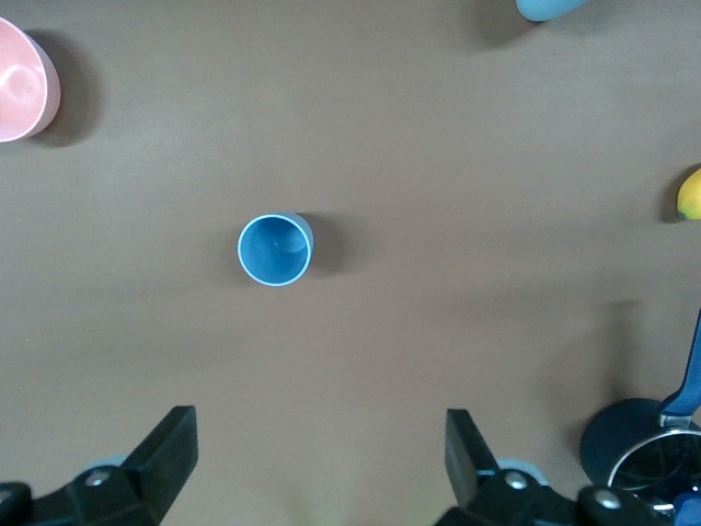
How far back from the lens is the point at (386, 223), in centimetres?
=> 55.0 cm
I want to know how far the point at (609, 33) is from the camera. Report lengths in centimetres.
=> 48.7 cm
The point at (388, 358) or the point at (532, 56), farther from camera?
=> The point at (388, 358)
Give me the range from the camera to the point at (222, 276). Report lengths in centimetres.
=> 57.5 cm
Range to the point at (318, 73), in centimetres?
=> 50.9 cm
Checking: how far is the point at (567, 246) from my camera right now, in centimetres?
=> 54.8 cm
